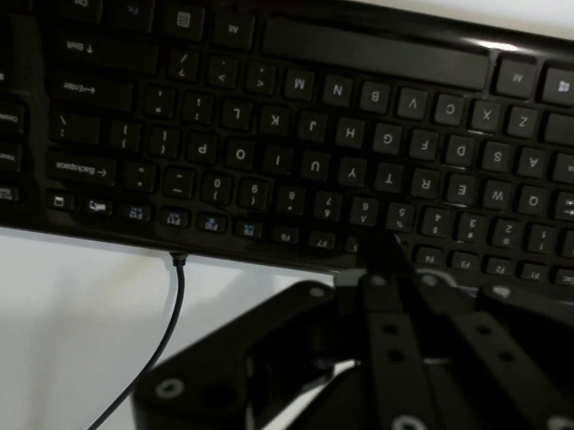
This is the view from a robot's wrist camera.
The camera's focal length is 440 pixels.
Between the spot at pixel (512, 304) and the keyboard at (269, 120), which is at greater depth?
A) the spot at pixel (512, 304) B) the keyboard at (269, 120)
B
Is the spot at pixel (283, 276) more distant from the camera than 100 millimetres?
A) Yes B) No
A
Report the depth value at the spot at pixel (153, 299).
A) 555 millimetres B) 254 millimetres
B
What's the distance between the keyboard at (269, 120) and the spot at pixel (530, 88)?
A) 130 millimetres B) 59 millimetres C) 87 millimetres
A
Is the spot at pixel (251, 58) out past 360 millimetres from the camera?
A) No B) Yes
A
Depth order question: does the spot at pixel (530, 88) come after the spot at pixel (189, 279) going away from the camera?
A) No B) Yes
A
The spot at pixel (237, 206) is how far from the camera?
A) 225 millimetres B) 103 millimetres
A
